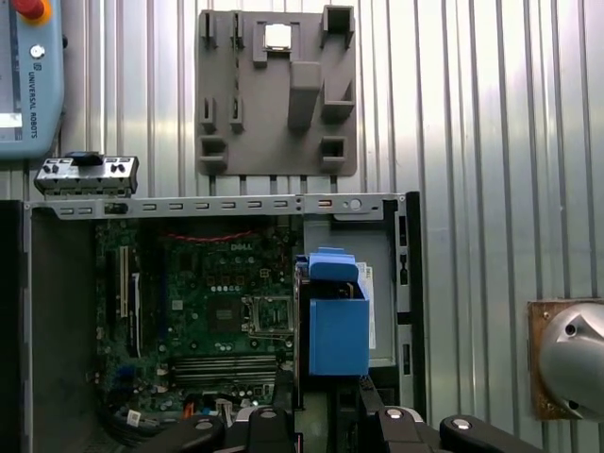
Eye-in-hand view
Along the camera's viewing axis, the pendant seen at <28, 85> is 44.2 cm out.
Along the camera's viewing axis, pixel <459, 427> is 10.3 cm out.
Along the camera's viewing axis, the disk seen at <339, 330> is 12.5 cm out.
